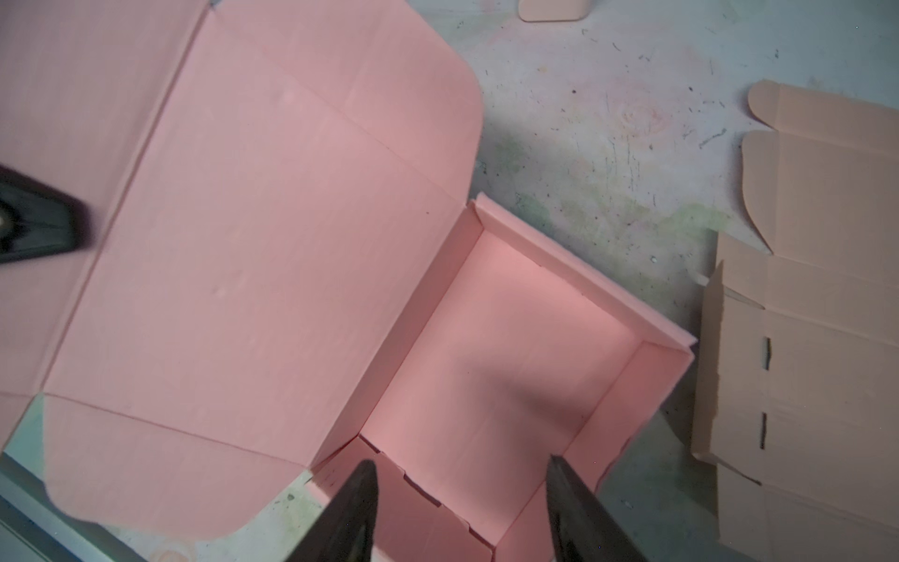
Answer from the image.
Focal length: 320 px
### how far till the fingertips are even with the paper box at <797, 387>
8.8 centimeters ahead.

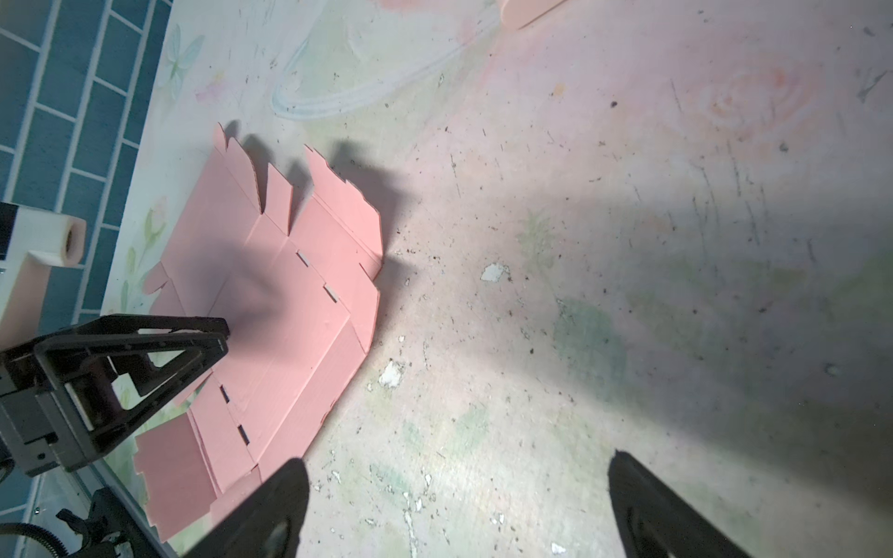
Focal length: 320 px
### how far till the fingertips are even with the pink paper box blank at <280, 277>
19.1 centimeters ahead.

